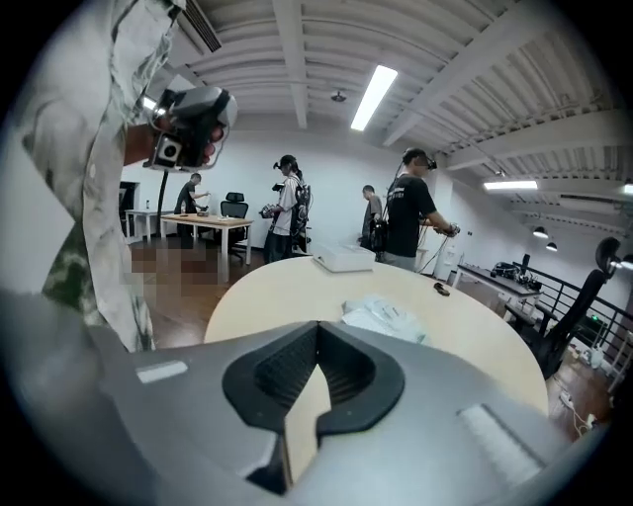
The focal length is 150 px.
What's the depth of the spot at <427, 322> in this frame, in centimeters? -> Approx. 34.5 centimeters.
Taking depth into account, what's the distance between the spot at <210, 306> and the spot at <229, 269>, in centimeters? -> Approx. 96.7 centimeters.
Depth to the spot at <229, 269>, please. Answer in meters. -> Approx. 2.121 meters.
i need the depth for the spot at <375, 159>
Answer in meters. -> Approx. 2.774 meters.
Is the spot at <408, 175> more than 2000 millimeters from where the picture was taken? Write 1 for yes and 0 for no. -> 0
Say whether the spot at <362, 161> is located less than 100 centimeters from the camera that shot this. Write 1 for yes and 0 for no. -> 0
